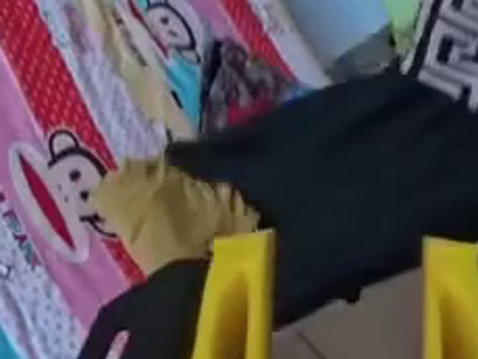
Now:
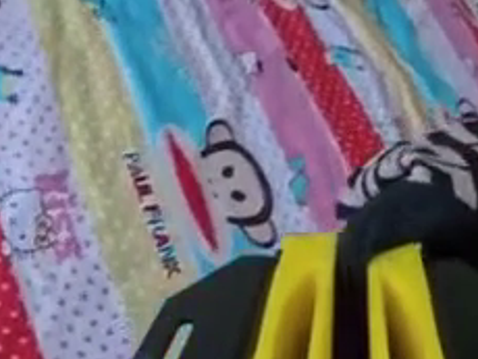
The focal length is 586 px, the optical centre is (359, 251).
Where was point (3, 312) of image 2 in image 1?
out of view
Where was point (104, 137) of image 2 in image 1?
out of view
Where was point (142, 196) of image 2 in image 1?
out of view
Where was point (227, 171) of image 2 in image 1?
out of view
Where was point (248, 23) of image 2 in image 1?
out of view
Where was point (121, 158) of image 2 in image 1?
out of view
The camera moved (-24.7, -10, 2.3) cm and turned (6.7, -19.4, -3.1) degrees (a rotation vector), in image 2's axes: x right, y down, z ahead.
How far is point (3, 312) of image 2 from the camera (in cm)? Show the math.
Match in image 1: out of view, so can't triangulate
Estimated depth ≈ 58.4 cm
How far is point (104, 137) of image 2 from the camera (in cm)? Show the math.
Match in image 1: out of view, so can't triangulate
Estimated depth ≈ 75.6 cm
